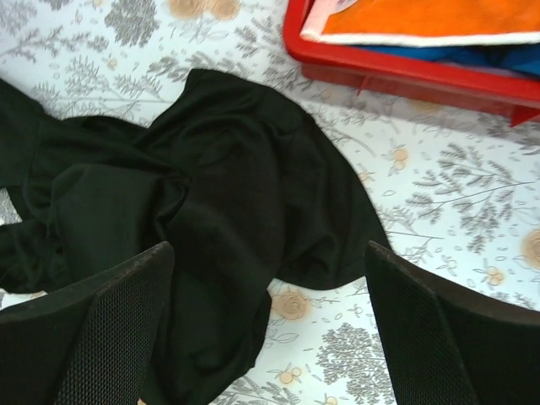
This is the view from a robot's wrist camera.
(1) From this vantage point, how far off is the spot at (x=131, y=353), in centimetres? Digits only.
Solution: 10.5
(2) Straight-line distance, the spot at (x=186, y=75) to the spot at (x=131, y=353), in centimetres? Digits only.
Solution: 29.8
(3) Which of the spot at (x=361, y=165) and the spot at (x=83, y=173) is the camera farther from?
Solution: spot at (x=361, y=165)
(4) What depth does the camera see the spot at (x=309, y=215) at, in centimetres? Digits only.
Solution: 28.9
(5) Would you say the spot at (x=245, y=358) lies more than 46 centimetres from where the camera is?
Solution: no
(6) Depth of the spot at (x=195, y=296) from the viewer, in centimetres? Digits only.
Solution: 27.7
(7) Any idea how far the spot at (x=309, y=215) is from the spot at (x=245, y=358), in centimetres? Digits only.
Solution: 12.9
